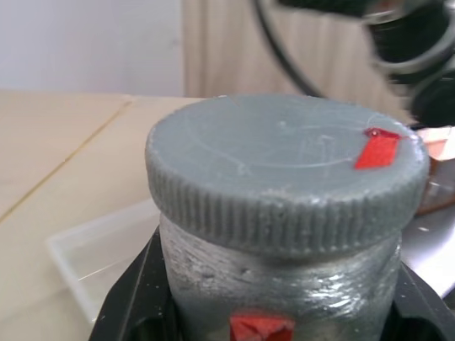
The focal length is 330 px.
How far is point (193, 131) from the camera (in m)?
0.061
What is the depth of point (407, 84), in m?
0.258
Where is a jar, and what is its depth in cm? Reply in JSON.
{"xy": [274, 227], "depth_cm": 5.0}
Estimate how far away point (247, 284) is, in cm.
5.4
